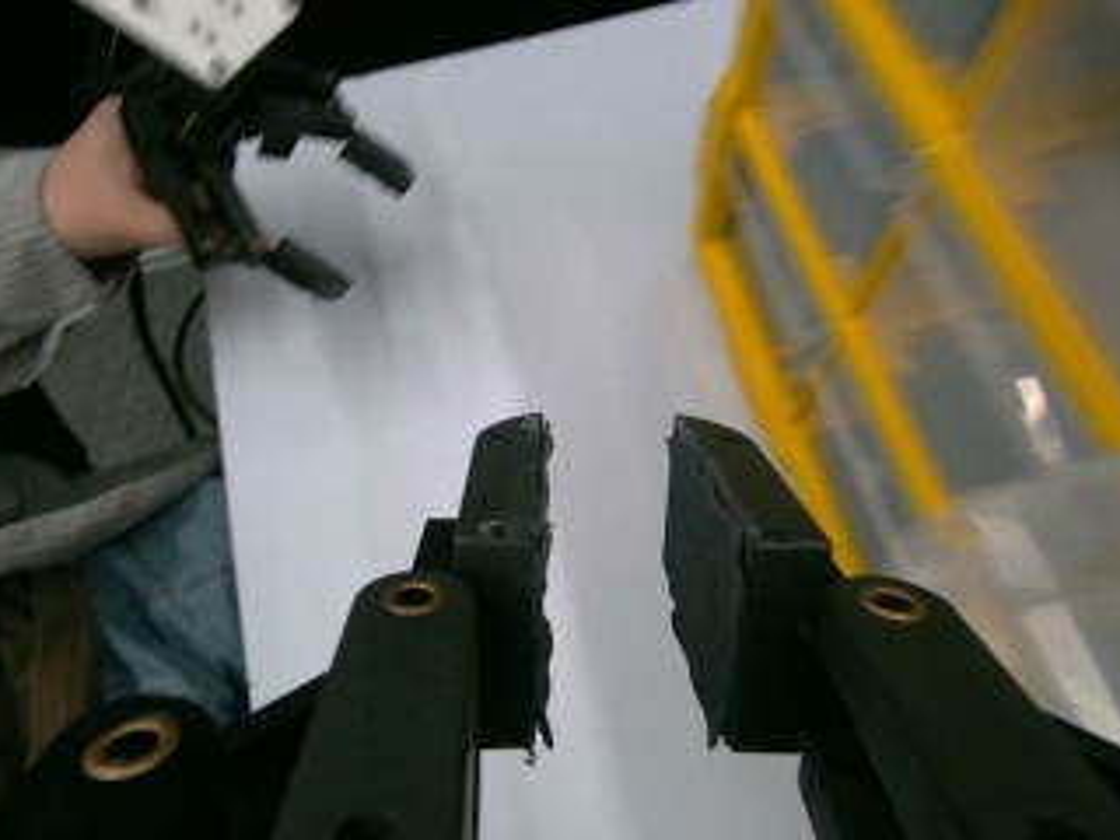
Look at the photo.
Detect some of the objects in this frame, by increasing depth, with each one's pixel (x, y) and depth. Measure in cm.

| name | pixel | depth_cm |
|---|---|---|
| clear plastic bin | [981, 400] | 23.3 |
| clear plastic bin | [838, 141] | 28.4 |
| clear plastic bin | [789, 309] | 34.5 |

